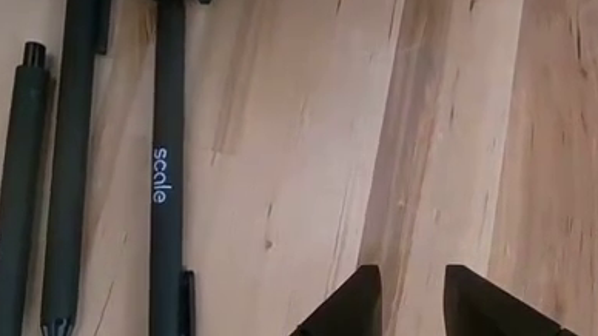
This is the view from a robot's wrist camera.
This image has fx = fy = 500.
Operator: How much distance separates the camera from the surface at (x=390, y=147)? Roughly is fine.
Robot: 0.18 metres
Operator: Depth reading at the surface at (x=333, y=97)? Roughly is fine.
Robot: 0.19 metres
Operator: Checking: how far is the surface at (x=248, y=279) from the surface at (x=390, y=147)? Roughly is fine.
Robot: 0.07 metres
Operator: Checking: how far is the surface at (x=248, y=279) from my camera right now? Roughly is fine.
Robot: 0.17 metres
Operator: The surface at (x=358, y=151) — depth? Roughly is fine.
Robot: 0.18 metres
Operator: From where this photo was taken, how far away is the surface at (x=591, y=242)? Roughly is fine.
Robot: 0.17 metres
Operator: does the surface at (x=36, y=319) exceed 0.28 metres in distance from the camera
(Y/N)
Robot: N
